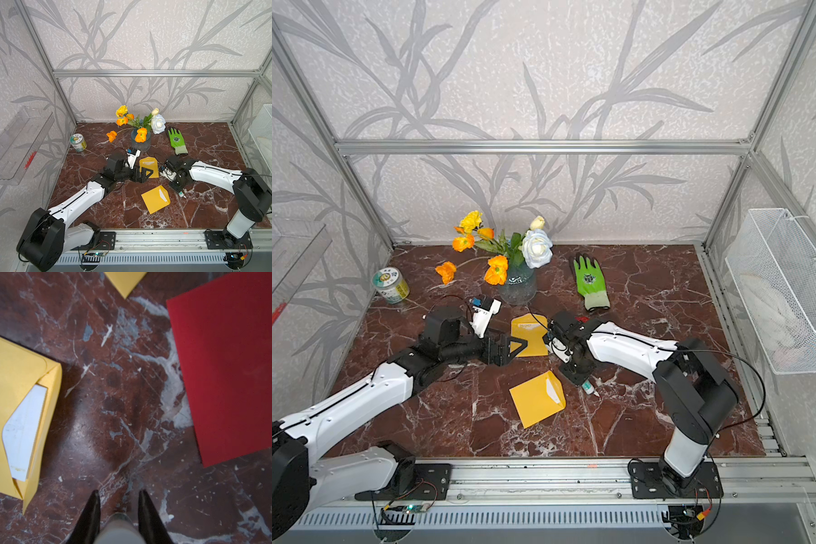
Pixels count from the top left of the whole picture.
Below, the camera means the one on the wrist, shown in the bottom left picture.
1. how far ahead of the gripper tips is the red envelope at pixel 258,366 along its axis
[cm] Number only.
3.3
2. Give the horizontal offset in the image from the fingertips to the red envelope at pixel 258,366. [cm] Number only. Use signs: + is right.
+8.5
